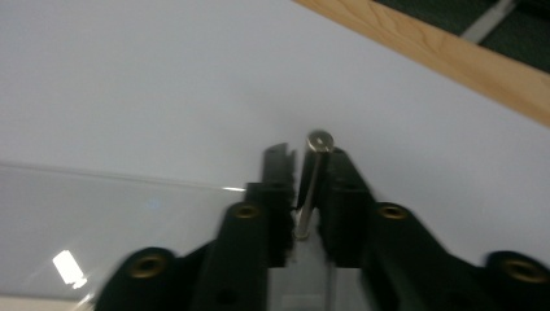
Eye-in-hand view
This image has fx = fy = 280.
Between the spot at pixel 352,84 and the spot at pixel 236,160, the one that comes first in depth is the spot at pixel 236,160.
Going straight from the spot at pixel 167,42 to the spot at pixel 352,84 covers 127 millimeters.
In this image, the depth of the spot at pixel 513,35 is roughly 1158 millimeters.
